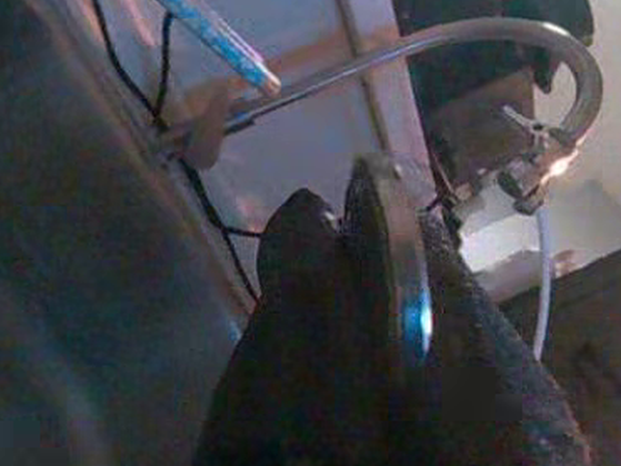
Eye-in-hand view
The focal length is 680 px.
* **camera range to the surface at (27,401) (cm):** 55.0
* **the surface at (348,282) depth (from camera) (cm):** 7.4
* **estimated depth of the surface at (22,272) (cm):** 51.9
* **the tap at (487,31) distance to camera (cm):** 52.5
